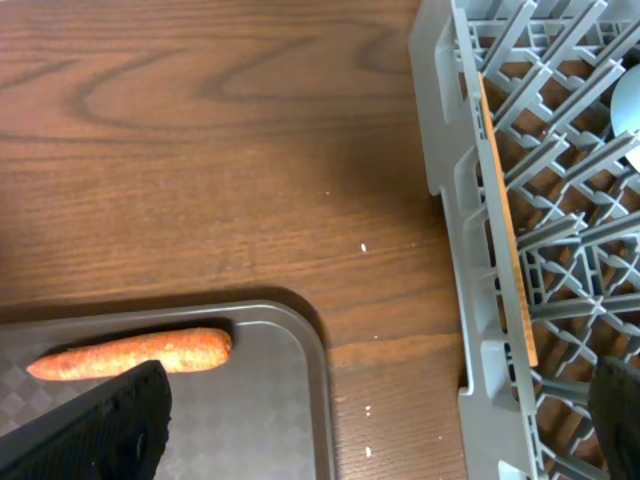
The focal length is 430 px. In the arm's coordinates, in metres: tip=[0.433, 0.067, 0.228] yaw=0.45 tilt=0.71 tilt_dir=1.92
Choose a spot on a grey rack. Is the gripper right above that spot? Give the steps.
Grey rack: at (635, 251)
Spot straight below the gripper: (343, 371)
Gap right in the picture ≈ 0.232 m
Gap up in the picture ≈ 0.094 m
Picture right, in the arm's axes = (cos(yaw), sin(yaw)) = (cos(0.45), sin(0.45)) = (0.900, 0.435)
Picture up, in the arm's axes = (-sin(yaw), cos(yaw)) = (-0.435, 0.900)
Move = gap right × picture right + gap up × picture up = 0.232 × (0.900, 0.435) + 0.094 × (-0.435, 0.900) = (0.168, 0.186) m
Target = tip + move = (0.433, 0.067) + (0.168, 0.186) = (0.601, 0.253) m
Length of the move = √(0.168² + 0.186²) = 0.251 m
Lined up (within 0.02 m)? 0.251 ≥ 0.02, so no
